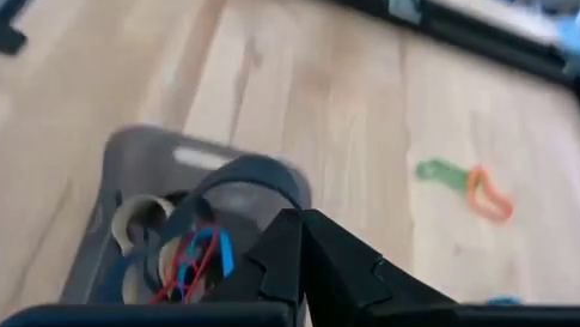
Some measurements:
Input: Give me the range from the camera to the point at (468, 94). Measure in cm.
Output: 52.7 cm
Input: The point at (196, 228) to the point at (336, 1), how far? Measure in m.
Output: 0.382 m
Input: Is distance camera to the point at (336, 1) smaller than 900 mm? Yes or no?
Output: Yes
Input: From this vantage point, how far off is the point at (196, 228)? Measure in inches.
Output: 11.3 in
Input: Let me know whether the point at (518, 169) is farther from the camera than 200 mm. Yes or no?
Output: Yes
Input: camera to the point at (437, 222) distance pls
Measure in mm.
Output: 401 mm
